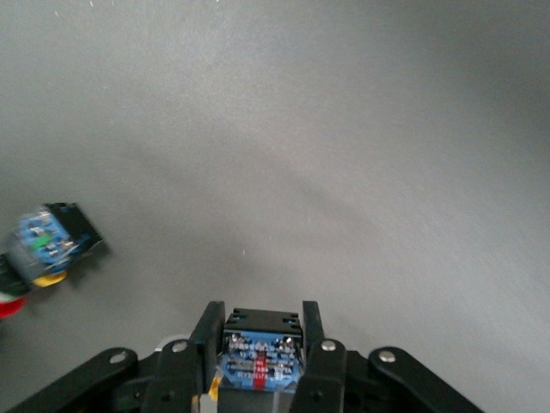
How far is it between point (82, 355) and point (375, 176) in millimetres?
237

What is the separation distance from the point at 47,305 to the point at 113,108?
0.146 meters

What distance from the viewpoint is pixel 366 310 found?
0.215 meters

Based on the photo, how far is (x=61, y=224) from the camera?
0.202 metres

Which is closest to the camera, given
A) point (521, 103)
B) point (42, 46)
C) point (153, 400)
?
point (153, 400)

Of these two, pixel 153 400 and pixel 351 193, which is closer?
pixel 153 400

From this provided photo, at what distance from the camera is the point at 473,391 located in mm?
213

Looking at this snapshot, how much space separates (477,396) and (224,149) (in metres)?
0.229

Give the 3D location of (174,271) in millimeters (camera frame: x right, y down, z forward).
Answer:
(-70, 43, 224)

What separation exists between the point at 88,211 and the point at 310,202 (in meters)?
0.151

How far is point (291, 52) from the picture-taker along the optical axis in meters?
0.207

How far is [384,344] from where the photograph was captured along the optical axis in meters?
0.216

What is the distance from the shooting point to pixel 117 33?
0.215m

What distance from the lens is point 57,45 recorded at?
0.218 meters

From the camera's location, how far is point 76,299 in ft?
0.759

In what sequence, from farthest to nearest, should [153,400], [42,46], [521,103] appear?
[42,46] → [521,103] → [153,400]

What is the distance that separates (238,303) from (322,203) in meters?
0.086

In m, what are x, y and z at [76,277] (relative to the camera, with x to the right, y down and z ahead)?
(-0.140, 0.049, 0.230)

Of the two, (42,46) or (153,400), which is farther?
(42,46)

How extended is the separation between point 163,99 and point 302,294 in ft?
0.513

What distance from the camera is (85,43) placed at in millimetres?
217

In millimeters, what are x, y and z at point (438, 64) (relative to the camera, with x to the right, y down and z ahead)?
(98, -87, 201)

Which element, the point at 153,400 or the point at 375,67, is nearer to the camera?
the point at 153,400
